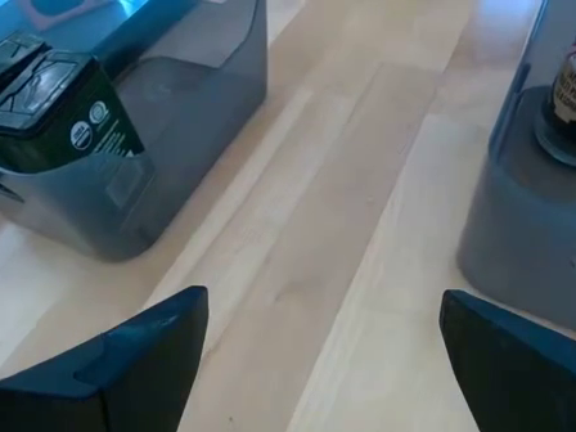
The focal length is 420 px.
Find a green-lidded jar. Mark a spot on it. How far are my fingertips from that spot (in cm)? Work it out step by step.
Where the fingertips would meet: pixel (325, 308), depth: about 11.0 cm
Green-lidded jar: pixel (55, 120), depth: about 18.5 cm
Ahead = object depth - fingertip depth = 18.5 - 11.0 = 7.5 cm
Right of the fingertips: about -11.4 cm
Down from the fingertips: about -7.1 cm
Straight-line distance = sqrt(ahead^2 + right^2 + down^2) = sqrt(7.5^2 + (-11.4)^2 + (-7.1)^2) = 15.4 cm
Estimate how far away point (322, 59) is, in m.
0.322
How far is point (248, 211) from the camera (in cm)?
24.5
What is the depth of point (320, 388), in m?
0.185
